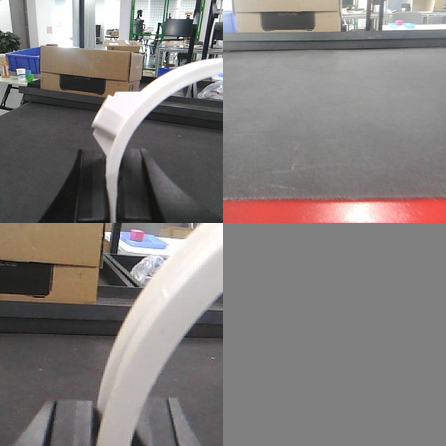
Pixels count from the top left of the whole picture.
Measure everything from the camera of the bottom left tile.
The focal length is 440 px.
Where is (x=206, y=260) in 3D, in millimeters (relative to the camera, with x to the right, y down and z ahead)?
(18, -14, 86)

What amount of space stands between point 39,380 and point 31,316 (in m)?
0.199

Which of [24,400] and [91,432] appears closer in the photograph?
[91,432]

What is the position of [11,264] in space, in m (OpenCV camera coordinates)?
(-0.212, -0.148, 0.933)

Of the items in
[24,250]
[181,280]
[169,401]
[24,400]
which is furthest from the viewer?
[24,250]

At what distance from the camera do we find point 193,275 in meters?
0.087

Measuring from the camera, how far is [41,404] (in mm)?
715

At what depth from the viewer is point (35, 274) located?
952mm

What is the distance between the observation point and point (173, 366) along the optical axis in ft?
3.077

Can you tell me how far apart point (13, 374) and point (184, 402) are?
31.0 centimetres

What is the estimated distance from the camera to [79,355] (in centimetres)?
92.2

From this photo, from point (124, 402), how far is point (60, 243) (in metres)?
0.886

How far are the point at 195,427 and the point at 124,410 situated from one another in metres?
0.680

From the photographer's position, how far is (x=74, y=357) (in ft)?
2.972

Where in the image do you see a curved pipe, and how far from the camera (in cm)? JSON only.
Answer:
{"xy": [202, 257], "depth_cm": 8.7}

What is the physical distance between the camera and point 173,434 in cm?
9.6

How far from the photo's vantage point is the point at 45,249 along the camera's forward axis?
94.0cm
